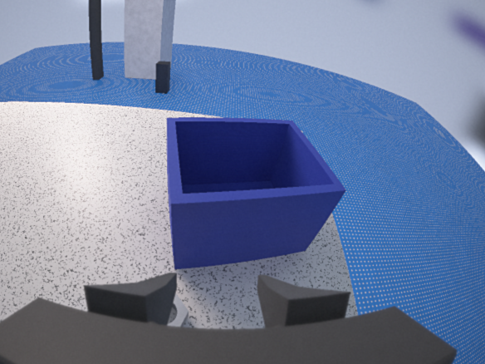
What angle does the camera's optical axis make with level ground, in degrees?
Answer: Around 42°.
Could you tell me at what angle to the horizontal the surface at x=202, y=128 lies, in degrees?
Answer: Around 90°.
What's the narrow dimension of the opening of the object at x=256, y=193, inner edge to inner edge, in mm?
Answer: Around 89 millimeters.
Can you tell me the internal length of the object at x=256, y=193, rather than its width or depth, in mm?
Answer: Around 114 millimeters.
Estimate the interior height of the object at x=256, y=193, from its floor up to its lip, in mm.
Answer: Around 80 millimeters.
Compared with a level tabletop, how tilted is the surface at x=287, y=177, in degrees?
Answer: Around 90°.
